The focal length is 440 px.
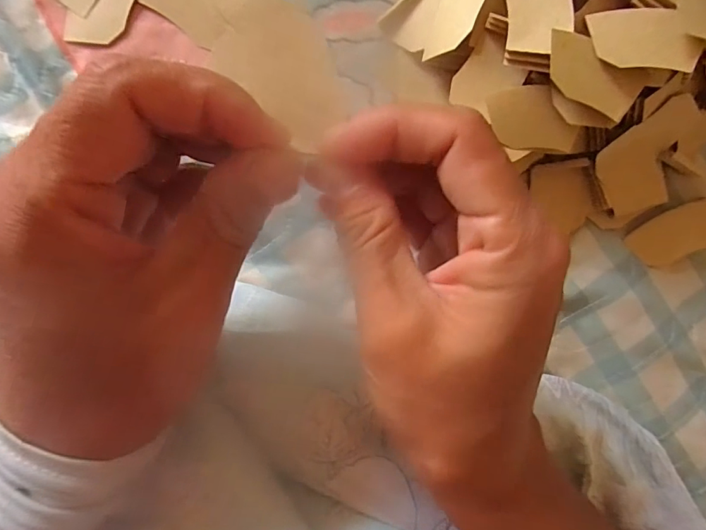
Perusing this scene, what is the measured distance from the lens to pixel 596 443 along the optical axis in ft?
0.710

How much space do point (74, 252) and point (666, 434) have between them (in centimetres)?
27.7

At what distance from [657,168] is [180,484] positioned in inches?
10.13

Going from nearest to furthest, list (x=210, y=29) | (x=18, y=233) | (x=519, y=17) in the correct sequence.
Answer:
(x=18, y=233)
(x=519, y=17)
(x=210, y=29)

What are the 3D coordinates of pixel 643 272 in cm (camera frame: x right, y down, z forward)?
(15.6, 0.4, 22.3)

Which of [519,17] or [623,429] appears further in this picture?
[623,429]

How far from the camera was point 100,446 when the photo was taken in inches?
5.00

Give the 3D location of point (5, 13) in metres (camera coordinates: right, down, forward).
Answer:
(-0.150, -0.110, 0.212)

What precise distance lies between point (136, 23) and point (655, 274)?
0.940ft

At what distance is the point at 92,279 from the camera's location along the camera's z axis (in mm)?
118

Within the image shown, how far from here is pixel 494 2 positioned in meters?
0.182

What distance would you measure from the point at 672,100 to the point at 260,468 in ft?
0.798

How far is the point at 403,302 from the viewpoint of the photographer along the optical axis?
12.5 cm

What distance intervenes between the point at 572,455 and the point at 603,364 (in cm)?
5.1

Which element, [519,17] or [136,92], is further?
[519,17]

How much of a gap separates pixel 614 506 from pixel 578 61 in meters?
0.224

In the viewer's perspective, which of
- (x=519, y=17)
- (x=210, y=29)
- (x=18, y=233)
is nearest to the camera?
(x=18, y=233)

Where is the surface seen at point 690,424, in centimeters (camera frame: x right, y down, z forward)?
(18.6, 8.8, 22.6)

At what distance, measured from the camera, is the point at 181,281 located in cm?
12.8

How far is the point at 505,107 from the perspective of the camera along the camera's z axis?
0.188 metres

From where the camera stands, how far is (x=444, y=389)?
12.1cm

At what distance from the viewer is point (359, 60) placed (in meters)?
0.214
